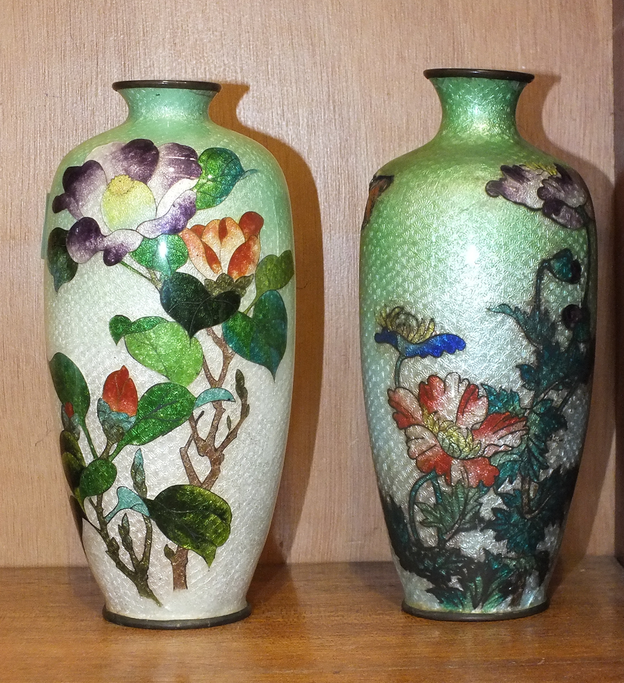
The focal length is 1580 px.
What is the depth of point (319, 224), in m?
0.621
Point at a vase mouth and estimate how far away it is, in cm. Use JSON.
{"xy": [167, 84], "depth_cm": 54.3}
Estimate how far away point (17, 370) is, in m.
0.617
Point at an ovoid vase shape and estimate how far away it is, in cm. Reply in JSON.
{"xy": [475, 352], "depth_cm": 53.0}
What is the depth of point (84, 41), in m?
0.611
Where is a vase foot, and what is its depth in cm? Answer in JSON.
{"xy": [177, 622], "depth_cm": 54.1}
